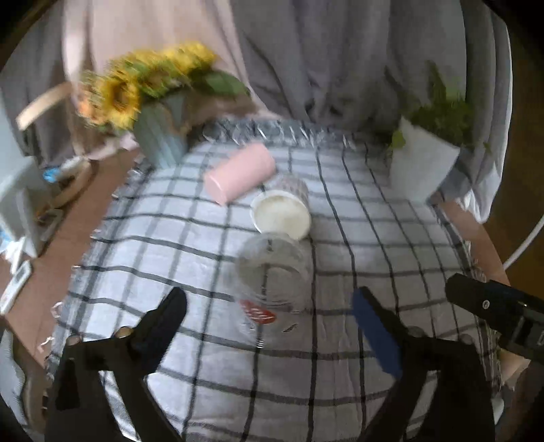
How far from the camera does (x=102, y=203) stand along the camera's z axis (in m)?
0.344

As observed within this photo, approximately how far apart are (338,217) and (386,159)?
0.910 feet

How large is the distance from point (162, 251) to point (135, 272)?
0.050 m

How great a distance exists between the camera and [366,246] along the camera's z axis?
286 mm

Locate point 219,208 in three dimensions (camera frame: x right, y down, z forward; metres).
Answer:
(-0.081, -0.035, 0.328)

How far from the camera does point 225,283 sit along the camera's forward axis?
24.4 cm

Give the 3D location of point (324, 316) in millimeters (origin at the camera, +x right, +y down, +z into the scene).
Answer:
(63, 98, 220)

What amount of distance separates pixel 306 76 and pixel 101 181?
0.564 m

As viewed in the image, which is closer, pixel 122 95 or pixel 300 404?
pixel 300 404

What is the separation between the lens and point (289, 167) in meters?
0.414

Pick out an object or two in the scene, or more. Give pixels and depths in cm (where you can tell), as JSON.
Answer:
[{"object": "clear glass cup", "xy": [272, 272]}, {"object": "checked cloth", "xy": [170, 238], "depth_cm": 28.2}, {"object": "pink cup", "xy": [240, 173], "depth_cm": 31.2}, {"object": "white patterned cup", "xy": [284, 209], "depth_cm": 25.2}]

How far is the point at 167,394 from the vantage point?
148 millimetres

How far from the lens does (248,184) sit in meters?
0.328

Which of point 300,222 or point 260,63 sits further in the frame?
point 260,63

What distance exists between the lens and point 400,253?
0.278m

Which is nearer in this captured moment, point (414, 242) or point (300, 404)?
point (300, 404)

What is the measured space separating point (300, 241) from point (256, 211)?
75mm

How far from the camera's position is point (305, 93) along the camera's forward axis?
1.314 feet
